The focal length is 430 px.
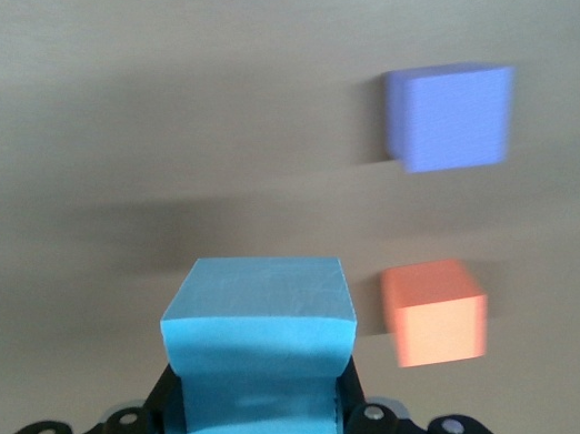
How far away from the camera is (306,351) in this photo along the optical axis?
136 mm

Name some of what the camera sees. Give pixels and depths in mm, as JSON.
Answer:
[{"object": "orange block", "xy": [435, 311], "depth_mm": 335}, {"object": "blue block", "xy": [259, 326], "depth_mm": 137}, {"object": "purple block", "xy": [448, 117], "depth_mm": 267}]

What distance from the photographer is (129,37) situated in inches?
11.91

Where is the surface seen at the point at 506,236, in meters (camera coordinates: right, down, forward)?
(0.187, 0.017, 0.369)

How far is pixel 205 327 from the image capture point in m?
0.14

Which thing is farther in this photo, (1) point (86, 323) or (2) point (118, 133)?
(1) point (86, 323)

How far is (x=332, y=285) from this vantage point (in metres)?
0.16

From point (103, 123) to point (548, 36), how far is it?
1.090ft

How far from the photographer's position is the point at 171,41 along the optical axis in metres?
0.30

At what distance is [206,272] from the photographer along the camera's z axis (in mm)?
177

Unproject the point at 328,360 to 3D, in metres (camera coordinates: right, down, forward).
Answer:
(0.012, 0.045, 0.136)

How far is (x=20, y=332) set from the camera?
0.41 metres

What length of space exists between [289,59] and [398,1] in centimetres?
8.4

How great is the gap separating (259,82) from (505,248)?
25.2cm

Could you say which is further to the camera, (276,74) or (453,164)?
(276,74)

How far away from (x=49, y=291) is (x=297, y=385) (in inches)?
13.26

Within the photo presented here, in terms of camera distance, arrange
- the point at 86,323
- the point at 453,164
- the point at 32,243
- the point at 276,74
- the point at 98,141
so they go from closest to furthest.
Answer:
the point at 453,164
the point at 276,74
the point at 98,141
the point at 32,243
the point at 86,323

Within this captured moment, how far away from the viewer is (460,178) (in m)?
0.35
